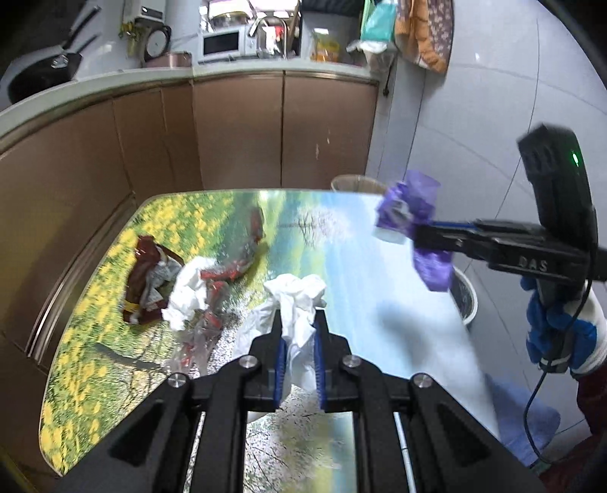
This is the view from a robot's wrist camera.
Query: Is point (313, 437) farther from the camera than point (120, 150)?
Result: No.
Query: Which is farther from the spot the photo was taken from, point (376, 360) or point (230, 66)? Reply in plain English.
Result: I think point (230, 66).
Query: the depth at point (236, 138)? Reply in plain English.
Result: Around 102.9 centimetres.
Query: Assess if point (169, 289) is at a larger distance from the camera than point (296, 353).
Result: Yes.
